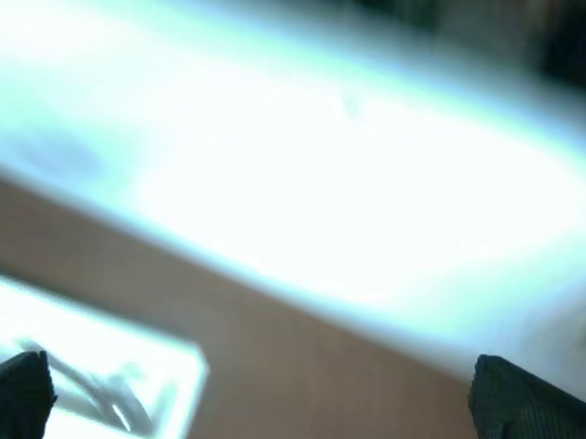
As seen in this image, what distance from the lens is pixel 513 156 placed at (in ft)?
1.554

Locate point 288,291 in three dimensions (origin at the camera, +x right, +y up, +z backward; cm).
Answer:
(-0.9, -11.2, -68.8)

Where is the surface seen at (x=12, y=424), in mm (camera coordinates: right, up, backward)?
(-52, -38, -78)

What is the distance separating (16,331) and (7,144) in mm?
273

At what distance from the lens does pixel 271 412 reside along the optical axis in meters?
0.571

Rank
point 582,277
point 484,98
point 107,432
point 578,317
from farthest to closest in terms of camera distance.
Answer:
point 578,317 > point 582,277 > point 107,432 > point 484,98

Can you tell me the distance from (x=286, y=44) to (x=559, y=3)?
238mm

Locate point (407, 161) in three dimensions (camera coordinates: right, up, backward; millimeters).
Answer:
(127, 65, -504)

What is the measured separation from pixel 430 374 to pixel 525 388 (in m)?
0.655

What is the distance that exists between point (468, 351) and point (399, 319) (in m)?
0.121

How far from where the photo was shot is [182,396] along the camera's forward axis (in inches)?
21.50

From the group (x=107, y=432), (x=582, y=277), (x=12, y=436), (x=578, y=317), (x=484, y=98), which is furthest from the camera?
(x=578, y=317)

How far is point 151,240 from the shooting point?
0.663 meters

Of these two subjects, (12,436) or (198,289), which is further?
(198,289)

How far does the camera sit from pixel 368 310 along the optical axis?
2.342ft

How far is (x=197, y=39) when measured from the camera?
1.449ft

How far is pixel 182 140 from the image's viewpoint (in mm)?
542

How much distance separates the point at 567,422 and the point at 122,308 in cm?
59.3

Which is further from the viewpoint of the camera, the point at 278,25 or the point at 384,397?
the point at 384,397

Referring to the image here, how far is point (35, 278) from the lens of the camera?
573 millimetres

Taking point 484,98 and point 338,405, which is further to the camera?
point 338,405

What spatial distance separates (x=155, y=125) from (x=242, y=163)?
0.117m

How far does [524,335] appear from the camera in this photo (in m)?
0.699
